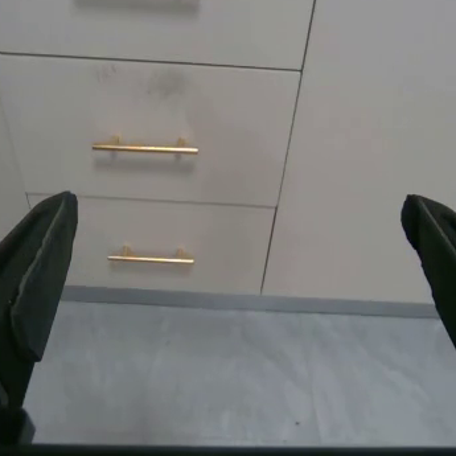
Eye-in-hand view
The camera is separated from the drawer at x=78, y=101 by 60.6 cm.
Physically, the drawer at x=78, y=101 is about 41.3 cm in length.
